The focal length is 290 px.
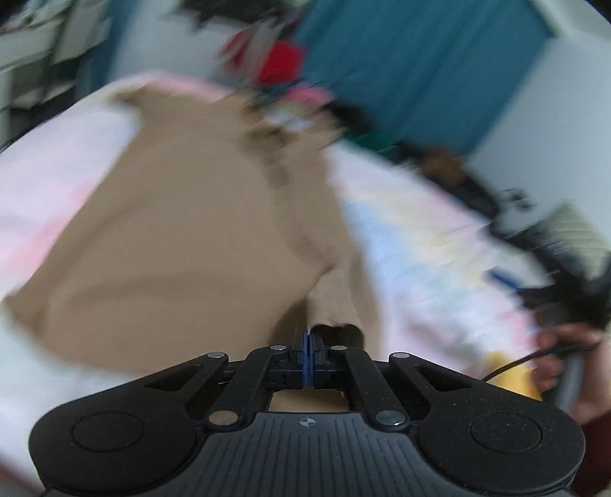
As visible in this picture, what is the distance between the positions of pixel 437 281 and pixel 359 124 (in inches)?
46.98

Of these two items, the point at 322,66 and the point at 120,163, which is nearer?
the point at 120,163

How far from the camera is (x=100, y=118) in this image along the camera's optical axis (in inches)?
13.09

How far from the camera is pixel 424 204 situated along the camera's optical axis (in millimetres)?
745

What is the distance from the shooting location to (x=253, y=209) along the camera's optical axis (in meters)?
0.340

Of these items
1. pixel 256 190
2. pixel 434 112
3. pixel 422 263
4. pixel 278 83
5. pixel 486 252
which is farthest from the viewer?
pixel 434 112

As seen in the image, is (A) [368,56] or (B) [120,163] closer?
(B) [120,163]

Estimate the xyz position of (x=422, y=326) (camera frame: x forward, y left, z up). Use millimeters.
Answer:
(380, -167, -90)

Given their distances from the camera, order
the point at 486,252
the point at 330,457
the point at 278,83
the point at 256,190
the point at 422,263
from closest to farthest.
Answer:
the point at 330,457, the point at 256,190, the point at 422,263, the point at 486,252, the point at 278,83

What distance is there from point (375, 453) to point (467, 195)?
1.562 metres

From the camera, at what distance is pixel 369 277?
1.284ft

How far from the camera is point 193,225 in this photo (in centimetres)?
27.2

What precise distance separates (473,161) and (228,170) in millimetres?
2115

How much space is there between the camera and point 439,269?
52.4 centimetres

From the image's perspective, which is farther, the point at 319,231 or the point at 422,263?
the point at 422,263

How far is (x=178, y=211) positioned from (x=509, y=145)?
2.107 m

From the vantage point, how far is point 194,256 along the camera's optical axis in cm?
24.9

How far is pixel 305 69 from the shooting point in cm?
138.5

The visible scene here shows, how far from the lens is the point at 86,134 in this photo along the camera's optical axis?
29.2 centimetres

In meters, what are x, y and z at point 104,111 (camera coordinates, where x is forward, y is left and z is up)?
(0.348, 0.353, 0.266)

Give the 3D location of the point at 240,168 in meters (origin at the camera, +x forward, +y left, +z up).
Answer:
(0.386, 0.094, 0.137)

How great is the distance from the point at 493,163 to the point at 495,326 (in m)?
1.709

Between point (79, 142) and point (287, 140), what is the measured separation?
378 mm
